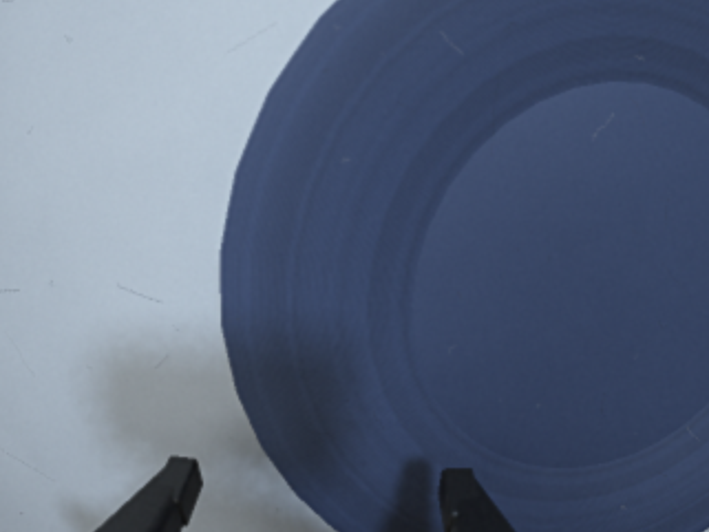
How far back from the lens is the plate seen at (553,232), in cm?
11.0
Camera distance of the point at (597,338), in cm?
11.8
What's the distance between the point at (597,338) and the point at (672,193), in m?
0.044
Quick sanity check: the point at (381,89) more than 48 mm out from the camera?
Yes
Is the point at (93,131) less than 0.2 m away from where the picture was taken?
Yes
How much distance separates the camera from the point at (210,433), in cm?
14.0
